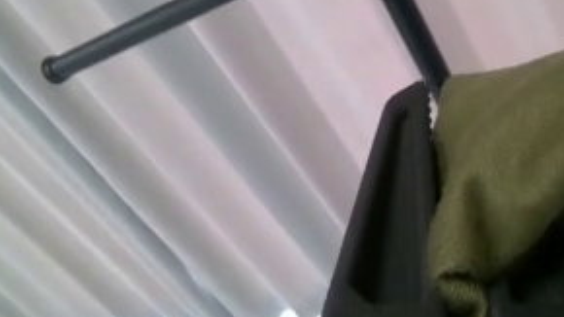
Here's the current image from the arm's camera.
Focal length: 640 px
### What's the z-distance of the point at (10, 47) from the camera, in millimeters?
Around 1512 millimeters

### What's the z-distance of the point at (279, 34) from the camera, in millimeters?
Around 1316 millimeters

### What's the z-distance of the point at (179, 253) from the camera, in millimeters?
Around 1824 millimeters

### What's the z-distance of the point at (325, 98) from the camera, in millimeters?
Around 1407 millimeters

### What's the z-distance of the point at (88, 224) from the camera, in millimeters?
Around 1941 millimeters

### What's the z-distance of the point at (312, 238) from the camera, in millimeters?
Around 1655 millimeters

